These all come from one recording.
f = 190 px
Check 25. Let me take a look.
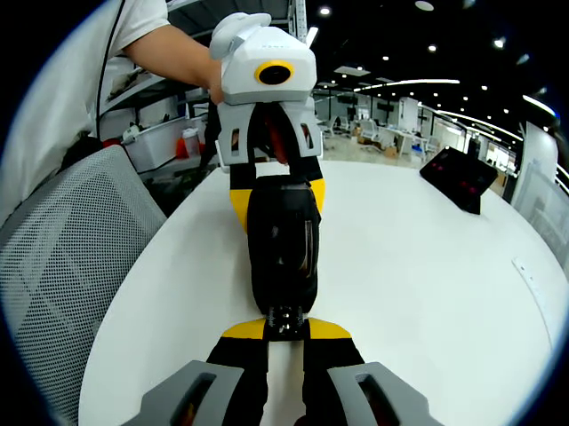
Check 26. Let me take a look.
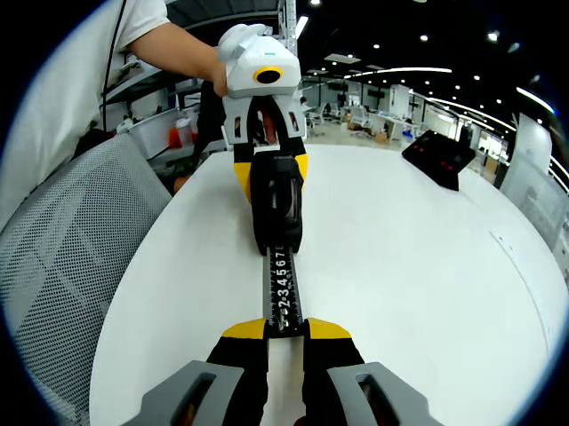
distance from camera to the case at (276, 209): 0.17 m
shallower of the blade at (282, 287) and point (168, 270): the blade at (282, 287)
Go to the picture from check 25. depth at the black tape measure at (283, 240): 0.12 m
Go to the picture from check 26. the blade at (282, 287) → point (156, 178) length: 0.32 m
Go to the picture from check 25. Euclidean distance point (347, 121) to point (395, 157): 2.40 m
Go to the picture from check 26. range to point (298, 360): 0.10 m
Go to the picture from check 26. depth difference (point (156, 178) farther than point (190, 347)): 0.19 m
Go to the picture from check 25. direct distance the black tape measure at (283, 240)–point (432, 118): 6.27 m
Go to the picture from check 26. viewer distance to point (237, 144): 0.19 m
